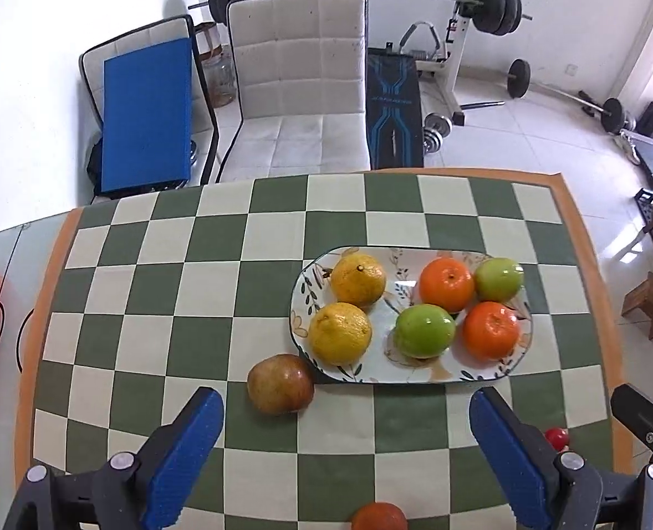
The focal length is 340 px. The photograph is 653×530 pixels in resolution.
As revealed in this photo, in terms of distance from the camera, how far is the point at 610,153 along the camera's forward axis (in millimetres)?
1631

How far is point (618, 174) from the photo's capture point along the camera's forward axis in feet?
5.014

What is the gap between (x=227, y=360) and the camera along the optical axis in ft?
1.169

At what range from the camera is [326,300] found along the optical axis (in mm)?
377

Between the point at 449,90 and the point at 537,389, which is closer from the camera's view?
the point at 537,389

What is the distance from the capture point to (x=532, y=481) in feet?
0.199

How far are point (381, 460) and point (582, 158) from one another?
215.6 cm

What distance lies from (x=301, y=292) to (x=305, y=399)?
12.0 centimetres

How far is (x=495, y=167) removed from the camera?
149.0 centimetres

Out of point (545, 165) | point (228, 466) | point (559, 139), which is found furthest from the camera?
point (559, 139)

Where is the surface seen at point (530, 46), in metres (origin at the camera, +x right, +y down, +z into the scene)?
(1.325, -1.525, 1.633)

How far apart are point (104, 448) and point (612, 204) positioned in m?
2.254

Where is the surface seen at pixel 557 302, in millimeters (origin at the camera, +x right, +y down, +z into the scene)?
(306, 43, 374)

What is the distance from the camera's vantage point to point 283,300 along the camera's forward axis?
0.389 meters

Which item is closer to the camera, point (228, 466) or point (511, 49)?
point (228, 466)

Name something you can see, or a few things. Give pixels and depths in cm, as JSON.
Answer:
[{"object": "blue mat", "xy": [146, 113], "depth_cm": 80.1}, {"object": "oval patterned plate", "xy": [449, 365], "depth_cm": 33.1}, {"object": "small dark orange", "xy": [379, 526], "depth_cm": 22.7}, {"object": "white chair", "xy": [300, 102], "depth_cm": 98.8}, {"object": "brown-red pomegranate", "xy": [281, 382], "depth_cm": 28.6}]

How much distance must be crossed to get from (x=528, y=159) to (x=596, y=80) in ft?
4.293

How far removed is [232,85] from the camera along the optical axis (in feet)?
6.006
